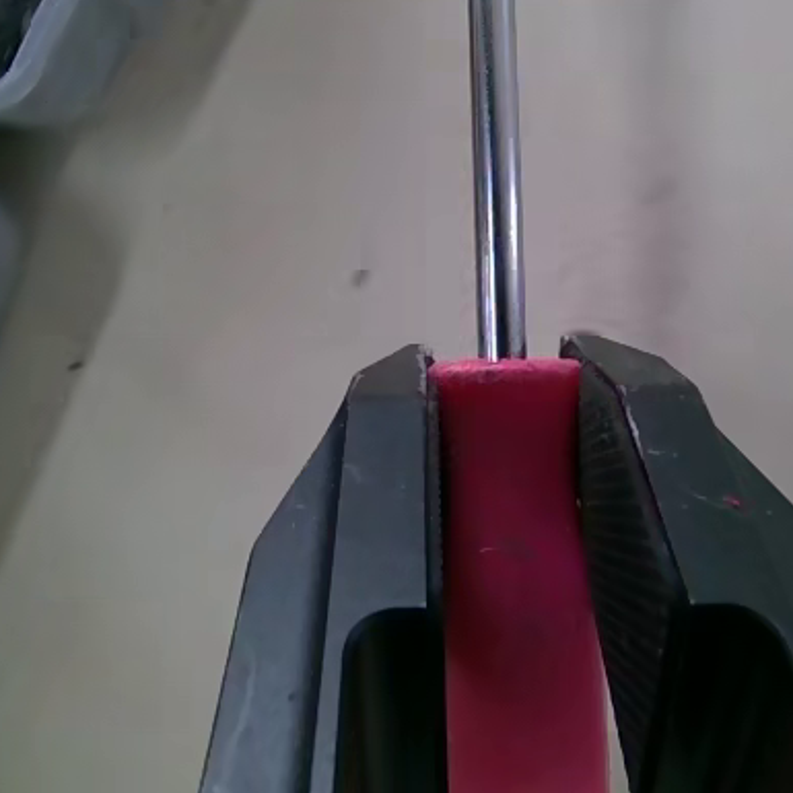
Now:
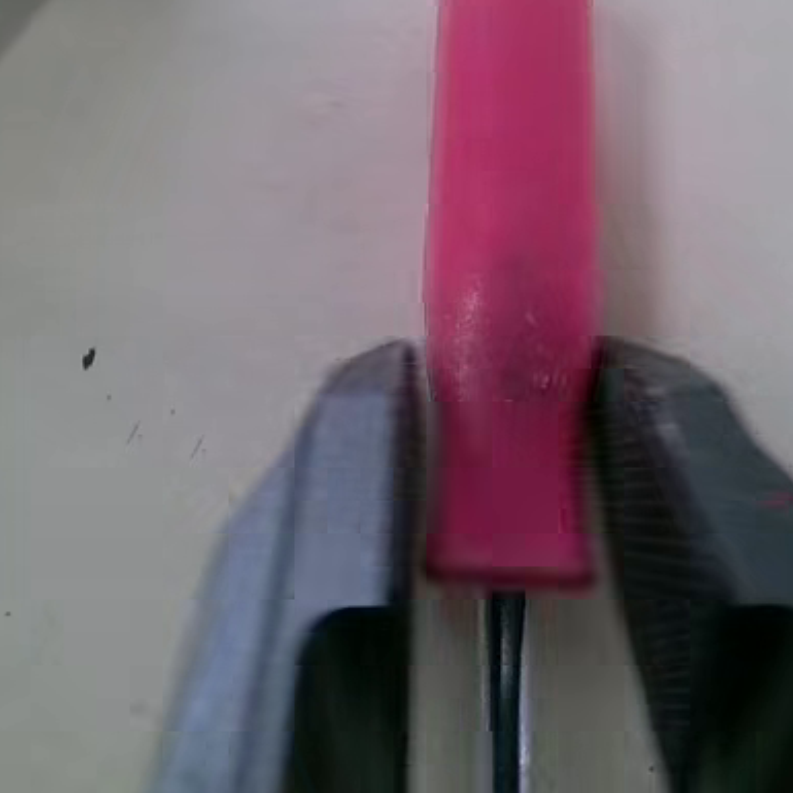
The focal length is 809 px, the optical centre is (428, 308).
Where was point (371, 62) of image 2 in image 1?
[566, 16]
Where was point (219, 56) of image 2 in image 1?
[433, 21]
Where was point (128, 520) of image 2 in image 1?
hidden
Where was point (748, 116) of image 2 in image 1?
out of view
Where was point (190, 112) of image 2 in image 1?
[415, 76]
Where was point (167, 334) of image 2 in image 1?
[420, 269]
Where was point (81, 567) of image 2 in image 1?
hidden
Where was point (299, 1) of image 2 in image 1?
out of view
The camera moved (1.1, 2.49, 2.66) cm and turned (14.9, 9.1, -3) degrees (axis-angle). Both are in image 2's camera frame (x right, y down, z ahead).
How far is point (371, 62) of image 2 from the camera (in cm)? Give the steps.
Same point in image 1: (566, 16)
Lens distortion: small
Corrected for the turn = (566, 16) rotated by (-14.9, -9.1, 3) degrees = (440, 244)
Disparity in y = 244 − 62 = 182 px
Pixels from centre = 244 − 308 = -64 px
Depth = (focal length × move down − pixels from centre × move ahead) / disparity = (809 × 2.49 − (-64) × 2.66) / 182 = (2014.41 − (-170.24)) / 182 = 2184.65 / 182 = 12.0 cm
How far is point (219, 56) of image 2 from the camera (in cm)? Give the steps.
Same point in image 1: (433, 21)
Lens distortion: small
Corrected for the turn = (433, 21) rotated by (-14.9, -9.1, 3) degrees = (315, 238)
Disparity in y = 238 − 56 = 182 px
Pixels from centre = 238 − 308 = -70 px
Depth = (focal length × move down − pixels from centre × move ahead) / disparity = (809 × 2.49 − (-70) × 2.66) / 182 = (2014.41 − (-186.2)) / 182 = 2200.61 / 182 = 12.1 cm
